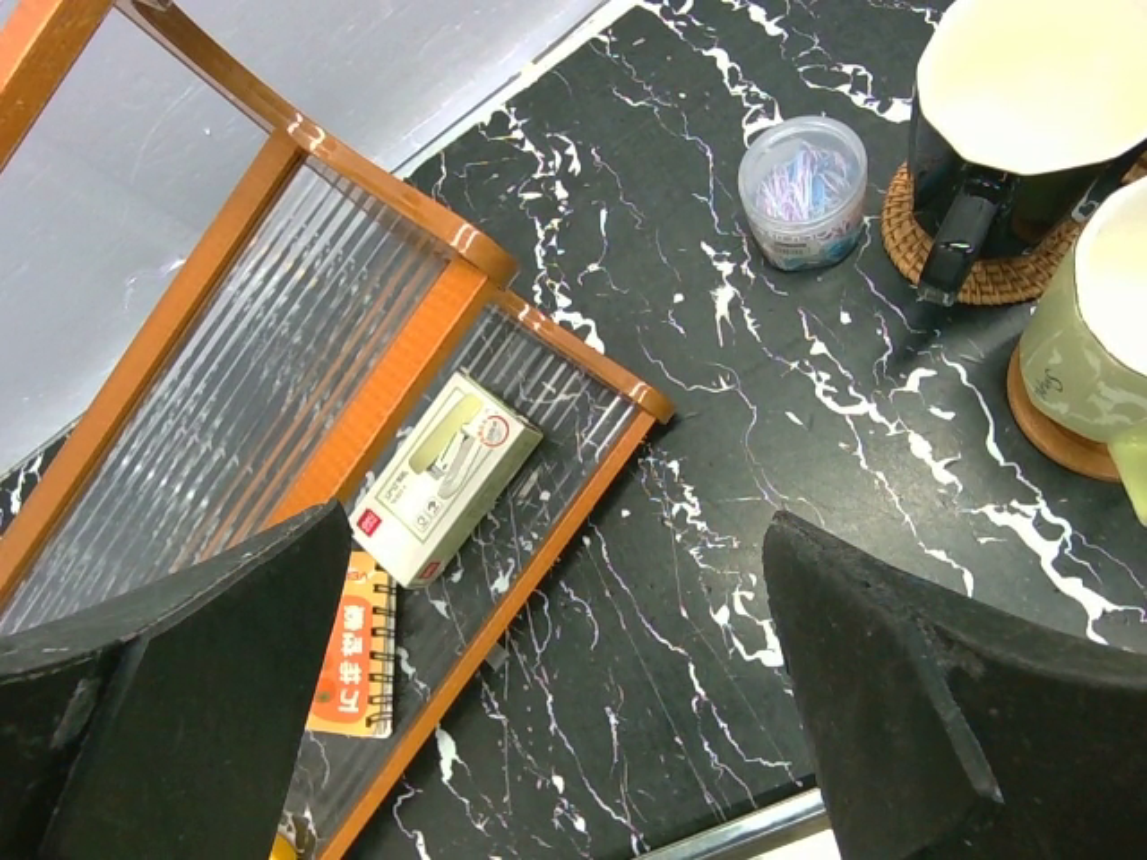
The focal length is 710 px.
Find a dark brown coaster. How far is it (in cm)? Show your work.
Pixel: (1081, 455)
Edges: (1008, 376), (1099, 479)
Size in pixels = sqrt((1099 - 1008)^2 + (479 - 376)^2) = 137 px
True size: about 5.9 cm
Distance from the camera = focal length * true size / size in pixels = 710 * 5.9 / 137 = 30.6 cm
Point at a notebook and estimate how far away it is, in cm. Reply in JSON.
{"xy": [352, 703], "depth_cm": 40.4}
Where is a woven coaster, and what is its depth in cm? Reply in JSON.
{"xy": [997, 282], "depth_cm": 33.8}
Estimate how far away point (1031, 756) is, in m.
0.063
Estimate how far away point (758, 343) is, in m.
0.380
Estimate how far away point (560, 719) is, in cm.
37.7
